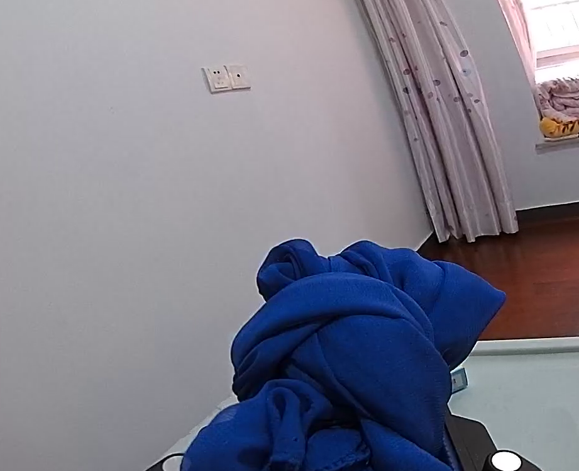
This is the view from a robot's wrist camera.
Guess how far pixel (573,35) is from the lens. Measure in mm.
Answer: 1621 millimeters
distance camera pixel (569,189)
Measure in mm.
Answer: 1674 millimeters
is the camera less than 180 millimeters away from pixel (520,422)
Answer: No
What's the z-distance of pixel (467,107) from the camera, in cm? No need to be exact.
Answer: 174 centimeters
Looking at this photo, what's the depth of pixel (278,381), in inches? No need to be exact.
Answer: 3 inches
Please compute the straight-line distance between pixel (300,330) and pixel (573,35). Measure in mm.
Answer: 2583 millimeters
